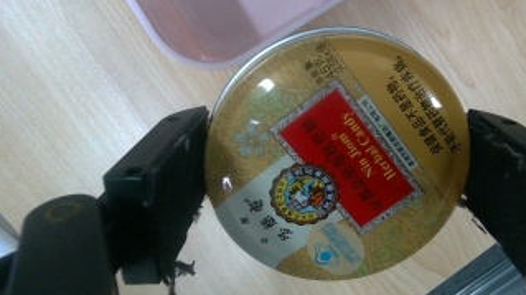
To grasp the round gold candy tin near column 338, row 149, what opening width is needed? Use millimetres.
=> Somewhere near 66 mm.
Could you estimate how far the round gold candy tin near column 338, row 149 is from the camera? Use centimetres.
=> About 8.6 cm.
